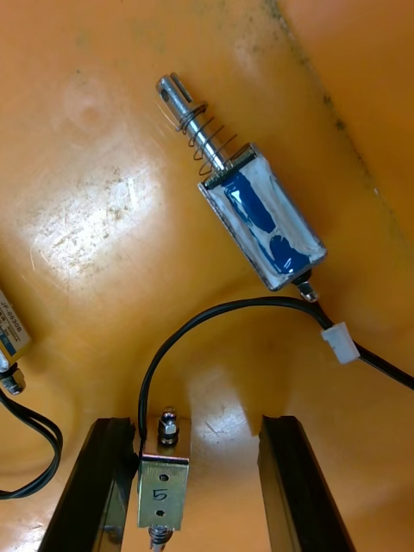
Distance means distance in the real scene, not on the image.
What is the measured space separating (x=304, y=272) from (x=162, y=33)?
0.208 ft

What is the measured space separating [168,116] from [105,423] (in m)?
0.084

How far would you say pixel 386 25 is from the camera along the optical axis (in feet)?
0.251

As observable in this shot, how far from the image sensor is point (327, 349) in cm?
10.1

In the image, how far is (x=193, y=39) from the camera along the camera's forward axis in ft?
0.253

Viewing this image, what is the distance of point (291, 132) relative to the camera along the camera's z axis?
8.3 cm

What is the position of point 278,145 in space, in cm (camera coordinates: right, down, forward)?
(2.0, -3.0, 8.4)

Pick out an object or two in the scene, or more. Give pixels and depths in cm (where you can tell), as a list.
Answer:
- black cable (221, 309)
- spring (206, 145): 7.6 cm

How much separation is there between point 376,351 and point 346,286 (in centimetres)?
2.4

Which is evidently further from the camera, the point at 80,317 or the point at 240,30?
the point at 80,317

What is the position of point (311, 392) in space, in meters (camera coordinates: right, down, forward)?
(0.035, 0.039, 0.105)

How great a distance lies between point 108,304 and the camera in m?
0.096

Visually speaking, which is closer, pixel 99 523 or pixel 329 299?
pixel 99 523

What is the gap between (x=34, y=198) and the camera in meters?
0.087

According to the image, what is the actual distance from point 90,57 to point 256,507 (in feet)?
0.488

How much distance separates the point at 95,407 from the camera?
0.107 meters

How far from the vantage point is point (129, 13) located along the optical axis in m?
0.075
